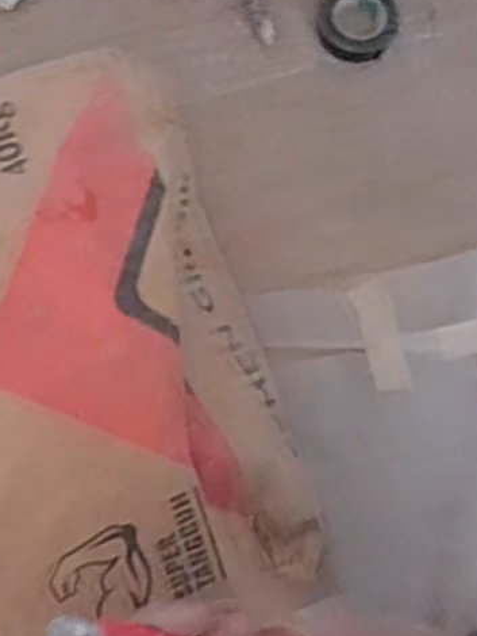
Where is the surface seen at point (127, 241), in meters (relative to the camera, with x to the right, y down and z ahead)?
(-0.060, -0.042, 0.473)

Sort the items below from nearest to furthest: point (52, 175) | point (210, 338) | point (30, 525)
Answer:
1. point (30, 525)
2. point (52, 175)
3. point (210, 338)

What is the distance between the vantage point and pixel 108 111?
0.497 metres

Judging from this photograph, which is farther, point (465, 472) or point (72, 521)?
point (465, 472)

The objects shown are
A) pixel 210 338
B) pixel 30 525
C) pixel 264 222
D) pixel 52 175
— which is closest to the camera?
pixel 30 525

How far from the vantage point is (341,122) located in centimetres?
63.1

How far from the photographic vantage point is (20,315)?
17.71 inches

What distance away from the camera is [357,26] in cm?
63.3

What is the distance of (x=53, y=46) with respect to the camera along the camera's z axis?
0.636m

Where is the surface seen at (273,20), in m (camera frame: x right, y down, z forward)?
(0.026, -0.220, 0.642)

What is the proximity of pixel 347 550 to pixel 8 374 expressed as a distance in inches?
9.74

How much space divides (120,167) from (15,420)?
0.494ft

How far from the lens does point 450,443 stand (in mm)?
584

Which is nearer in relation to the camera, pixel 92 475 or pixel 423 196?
pixel 92 475

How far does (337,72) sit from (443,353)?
8.46 inches

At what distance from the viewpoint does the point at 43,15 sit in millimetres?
640

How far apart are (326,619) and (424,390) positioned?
250 mm

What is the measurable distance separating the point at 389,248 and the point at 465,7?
0.664 ft

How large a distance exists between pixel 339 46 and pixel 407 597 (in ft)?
1.221

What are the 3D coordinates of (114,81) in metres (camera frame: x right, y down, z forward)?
(-0.075, -0.142, 0.518)

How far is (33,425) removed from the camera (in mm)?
438

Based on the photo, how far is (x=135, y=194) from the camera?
0.485m

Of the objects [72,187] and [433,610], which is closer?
[72,187]
